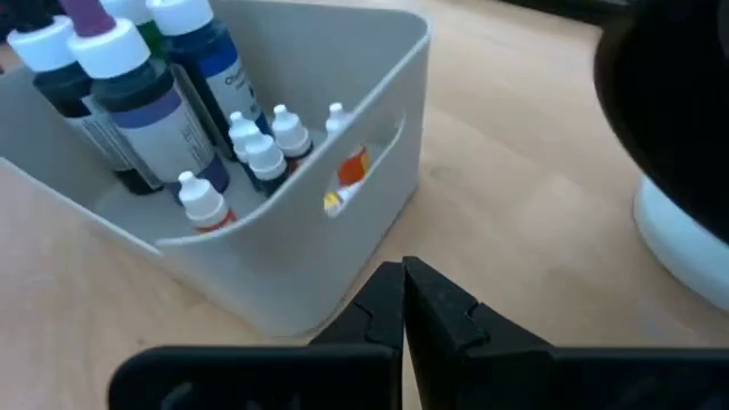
(1) If you measured straight from the point at [269, 261] to the point at [68, 62] with a ruler, what would you get in mm? Number only.
Solution: 147
(2) I want to know how far the point at [82, 34] is from the point at [253, 103]. Measure in mm. Number only.
Solution: 82
(3) Which is closer: the point at [590, 235], the point at [252, 210]?
Solution: point at [590, 235]
(4) Not the pixel distance, the real one: how far is the point at [252, 210] from the point at [575, 80] in mm? Number only.
Solution: 229
(5) What's the distance to the point at [68, 62] from the camera position in mm? Number only.
Solution: 168
(6) Estimate how far from the lens the point at [82, 34] is. Measure in mm. Number only.
Solution: 154
(7) How far is the point at [269, 261] from where the picture was taken in mm? Number only.
Solution: 114
